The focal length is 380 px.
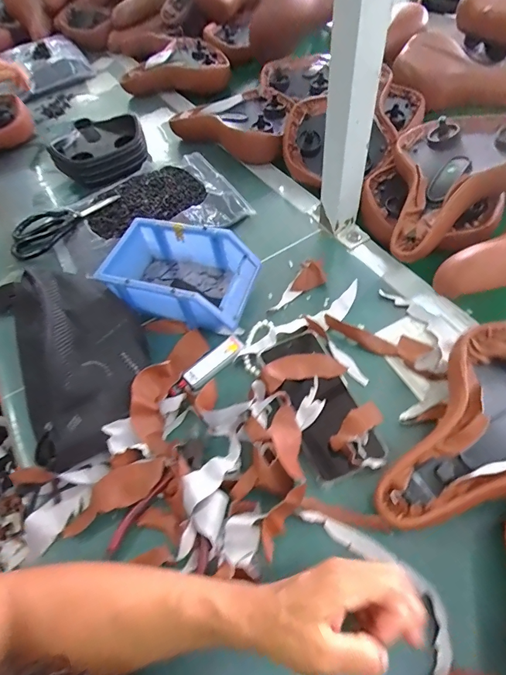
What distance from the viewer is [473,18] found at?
2.921 feet

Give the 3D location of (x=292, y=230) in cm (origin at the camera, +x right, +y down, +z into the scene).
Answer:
(7.5, -20.4, 72.7)

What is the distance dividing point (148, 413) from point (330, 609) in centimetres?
24.8

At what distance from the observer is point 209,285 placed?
0.531m

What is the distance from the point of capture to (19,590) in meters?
0.289

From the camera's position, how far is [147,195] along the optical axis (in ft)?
2.069

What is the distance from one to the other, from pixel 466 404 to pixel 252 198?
0.582 m

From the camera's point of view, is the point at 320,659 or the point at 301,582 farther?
the point at 301,582

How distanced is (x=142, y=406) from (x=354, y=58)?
0.427m

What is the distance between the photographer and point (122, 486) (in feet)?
1.237

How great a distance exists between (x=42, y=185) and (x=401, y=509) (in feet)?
2.720

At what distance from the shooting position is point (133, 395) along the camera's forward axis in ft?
1.318

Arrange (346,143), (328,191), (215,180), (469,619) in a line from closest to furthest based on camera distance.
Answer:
(469,619) < (346,143) < (328,191) < (215,180)

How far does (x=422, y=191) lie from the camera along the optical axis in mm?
500

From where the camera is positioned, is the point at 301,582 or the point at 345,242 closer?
the point at 301,582

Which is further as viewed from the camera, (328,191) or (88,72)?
(88,72)

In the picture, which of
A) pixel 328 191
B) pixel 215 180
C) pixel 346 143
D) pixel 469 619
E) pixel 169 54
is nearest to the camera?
pixel 469 619

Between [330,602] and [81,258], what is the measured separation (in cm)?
54.3

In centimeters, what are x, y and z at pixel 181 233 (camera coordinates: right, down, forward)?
(-9.7, -14.1, 51.8)

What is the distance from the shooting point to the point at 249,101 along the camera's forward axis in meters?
0.784

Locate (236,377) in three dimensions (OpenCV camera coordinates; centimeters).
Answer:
(-2.0, 4.9, 47.3)

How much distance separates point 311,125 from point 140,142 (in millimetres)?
332

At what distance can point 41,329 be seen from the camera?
41.2 centimetres
